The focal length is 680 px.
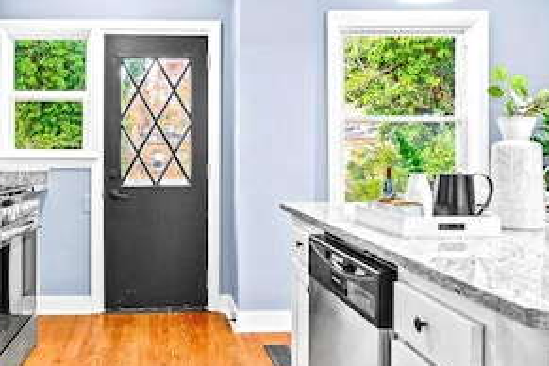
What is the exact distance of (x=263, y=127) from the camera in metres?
4.57

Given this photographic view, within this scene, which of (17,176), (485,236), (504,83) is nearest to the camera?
(485,236)

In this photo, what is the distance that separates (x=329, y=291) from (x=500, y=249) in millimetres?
601

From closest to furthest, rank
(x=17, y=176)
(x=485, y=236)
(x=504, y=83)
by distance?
(x=485, y=236) < (x=17, y=176) < (x=504, y=83)

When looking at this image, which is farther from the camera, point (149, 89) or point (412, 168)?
point (149, 89)

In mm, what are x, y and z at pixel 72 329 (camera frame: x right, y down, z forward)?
(-1350, 976, 4396)

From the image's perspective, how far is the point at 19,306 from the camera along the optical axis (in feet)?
11.6

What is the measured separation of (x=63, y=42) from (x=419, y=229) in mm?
3743

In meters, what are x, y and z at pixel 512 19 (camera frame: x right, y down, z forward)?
(1.78, -1.24, 5.44)

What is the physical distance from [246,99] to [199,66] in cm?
65

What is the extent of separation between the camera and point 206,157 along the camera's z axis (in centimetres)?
497

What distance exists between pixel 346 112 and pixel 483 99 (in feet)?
3.37

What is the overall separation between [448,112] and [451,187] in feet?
12.0

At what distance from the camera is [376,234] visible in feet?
6.32

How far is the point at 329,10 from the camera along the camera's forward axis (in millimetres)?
5162

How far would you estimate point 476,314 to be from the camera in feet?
4.15

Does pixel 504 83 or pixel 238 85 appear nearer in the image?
pixel 238 85

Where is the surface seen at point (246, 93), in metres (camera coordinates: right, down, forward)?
(-0.20, -0.60, 4.53)

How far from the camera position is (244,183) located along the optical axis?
455 centimetres

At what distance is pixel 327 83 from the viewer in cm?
515

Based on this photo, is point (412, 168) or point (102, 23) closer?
point (412, 168)

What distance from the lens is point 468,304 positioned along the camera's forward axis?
1.29 metres

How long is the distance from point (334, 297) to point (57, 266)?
326 centimetres
